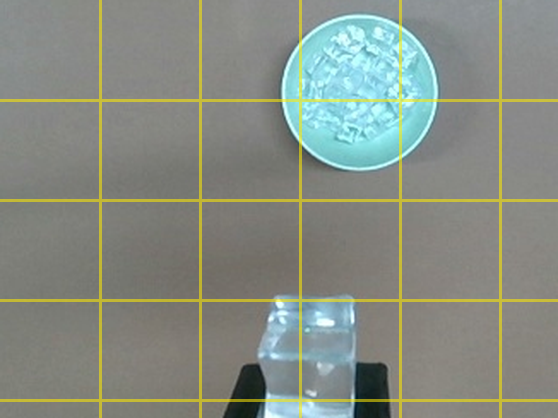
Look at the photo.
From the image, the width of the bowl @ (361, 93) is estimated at 13.6 cm.
